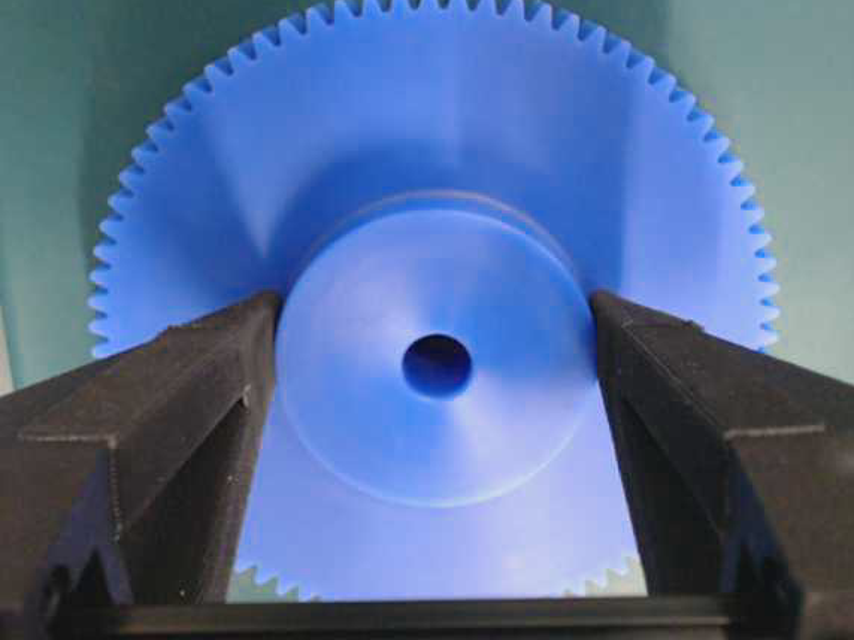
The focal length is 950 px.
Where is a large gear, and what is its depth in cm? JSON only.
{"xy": [447, 176], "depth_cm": 15.6}
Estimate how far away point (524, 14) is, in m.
0.156
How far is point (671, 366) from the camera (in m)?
0.122
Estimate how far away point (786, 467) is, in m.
0.092
